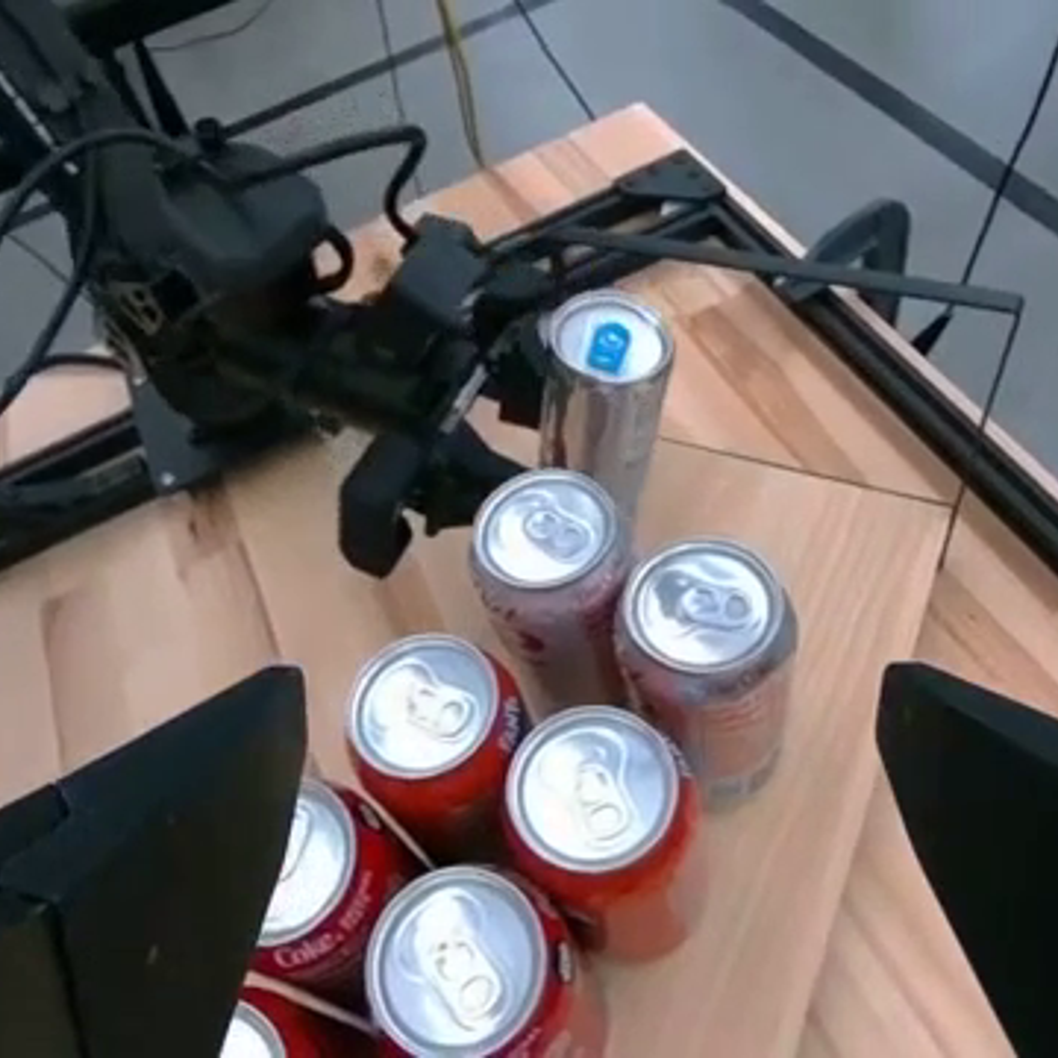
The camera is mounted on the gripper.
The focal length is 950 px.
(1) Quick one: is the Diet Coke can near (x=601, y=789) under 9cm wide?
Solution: Yes
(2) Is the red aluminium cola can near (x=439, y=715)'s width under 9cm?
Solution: Yes
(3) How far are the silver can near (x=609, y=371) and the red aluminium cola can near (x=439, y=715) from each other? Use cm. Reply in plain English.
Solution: Straight line: 15.6cm.
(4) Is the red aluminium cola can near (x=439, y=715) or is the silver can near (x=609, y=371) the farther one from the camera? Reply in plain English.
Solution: Farther: the silver can
